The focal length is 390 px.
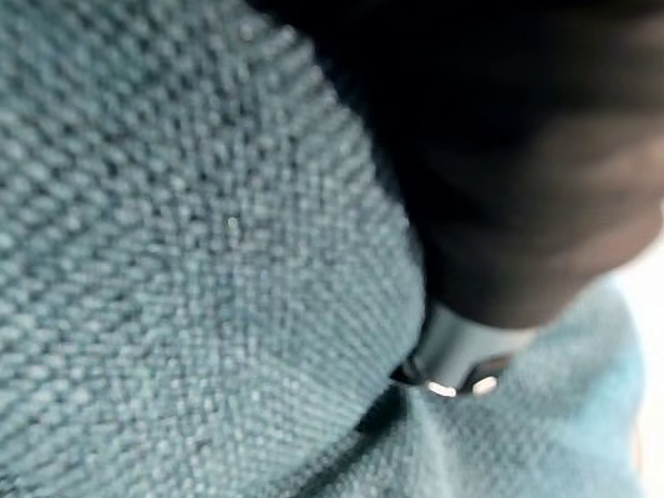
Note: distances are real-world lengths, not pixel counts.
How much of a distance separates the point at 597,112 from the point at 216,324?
0.204ft

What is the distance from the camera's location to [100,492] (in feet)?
0.207

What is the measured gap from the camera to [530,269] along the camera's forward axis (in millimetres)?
67

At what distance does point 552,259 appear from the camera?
0.066m

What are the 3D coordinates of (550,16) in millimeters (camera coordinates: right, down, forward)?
(25, -27, 46)

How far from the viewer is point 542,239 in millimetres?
63

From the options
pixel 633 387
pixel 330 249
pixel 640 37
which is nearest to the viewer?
pixel 640 37

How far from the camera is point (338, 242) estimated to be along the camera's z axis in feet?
0.225

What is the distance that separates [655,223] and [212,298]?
0.244 ft

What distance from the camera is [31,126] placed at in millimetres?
50

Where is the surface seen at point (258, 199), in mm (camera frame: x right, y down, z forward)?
(-11, -8, 62)

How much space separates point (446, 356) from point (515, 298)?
17 mm

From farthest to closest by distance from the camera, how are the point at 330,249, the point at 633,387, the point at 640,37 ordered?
the point at 633,387
the point at 330,249
the point at 640,37

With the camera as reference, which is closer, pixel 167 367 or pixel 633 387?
pixel 167 367

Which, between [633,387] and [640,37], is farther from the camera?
[633,387]

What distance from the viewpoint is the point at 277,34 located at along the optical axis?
58 millimetres

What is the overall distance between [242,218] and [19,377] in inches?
1.42

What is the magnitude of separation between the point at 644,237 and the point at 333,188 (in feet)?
0.176

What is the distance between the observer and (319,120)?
0.063 m

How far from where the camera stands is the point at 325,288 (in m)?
0.070

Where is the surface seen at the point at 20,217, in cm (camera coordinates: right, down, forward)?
(-3.8, -0.4, 5.1)

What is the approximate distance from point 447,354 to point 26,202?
0.071 meters

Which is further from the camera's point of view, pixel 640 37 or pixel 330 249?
pixel 330 249
